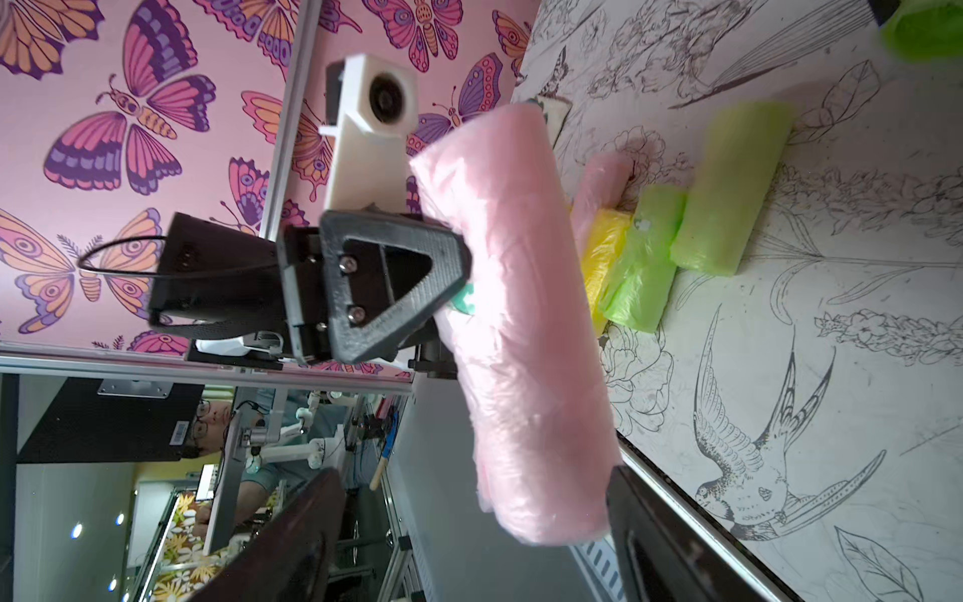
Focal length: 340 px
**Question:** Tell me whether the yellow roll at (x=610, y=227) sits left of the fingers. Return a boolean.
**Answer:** False

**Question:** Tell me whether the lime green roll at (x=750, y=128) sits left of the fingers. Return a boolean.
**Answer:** False

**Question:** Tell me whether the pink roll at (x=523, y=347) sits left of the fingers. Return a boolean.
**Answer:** False

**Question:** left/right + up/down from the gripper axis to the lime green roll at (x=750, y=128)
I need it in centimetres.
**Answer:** It's 22.3 cm right and 7.8 cm up.

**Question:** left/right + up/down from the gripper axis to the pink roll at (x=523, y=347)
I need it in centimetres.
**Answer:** Move the gripper 1.6 cm right and 2.2 cm up.

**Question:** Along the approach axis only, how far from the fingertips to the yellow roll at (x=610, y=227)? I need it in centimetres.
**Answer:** 30.2 cm from the fingertips.

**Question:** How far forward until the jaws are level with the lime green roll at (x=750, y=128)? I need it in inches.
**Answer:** 9.4 in in the pointing direction.

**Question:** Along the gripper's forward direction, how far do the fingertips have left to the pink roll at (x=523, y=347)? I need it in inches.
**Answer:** Roughly 1.2 in.

